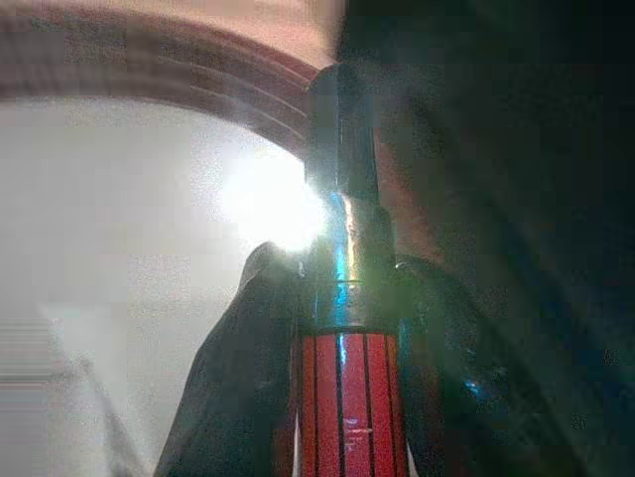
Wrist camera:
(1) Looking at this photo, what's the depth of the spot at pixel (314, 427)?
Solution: The depth is 6.6 cm.
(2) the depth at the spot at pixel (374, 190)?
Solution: Looks like 9.8 cm.
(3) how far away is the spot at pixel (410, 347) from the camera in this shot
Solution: About 7.2 cm.
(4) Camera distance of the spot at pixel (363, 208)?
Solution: It's about 9.0 cm away.
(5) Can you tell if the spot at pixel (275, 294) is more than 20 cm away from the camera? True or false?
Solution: False
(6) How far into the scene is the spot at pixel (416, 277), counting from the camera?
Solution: I'd estimate 7.9 cm.
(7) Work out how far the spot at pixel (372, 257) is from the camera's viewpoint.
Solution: About 8.1 cm from the camera.
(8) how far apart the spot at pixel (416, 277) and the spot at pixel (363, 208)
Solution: My estimate is 2.1 cm.
